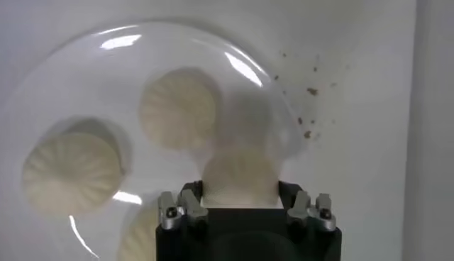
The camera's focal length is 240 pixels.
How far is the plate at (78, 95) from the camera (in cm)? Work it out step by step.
True span ≈ 17.8 cm
Edges: (70, 43), (156, 198)
Span in pixels = √((156 − 70)² + (198 − 43)²) = 177 px
Depth = focal length × true span ÷ span in pixels = 240 × 17.8 ÷ 177 = 24.1 cm
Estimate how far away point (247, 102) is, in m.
0.27
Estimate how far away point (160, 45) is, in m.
0.25
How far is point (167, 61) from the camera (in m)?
0.26
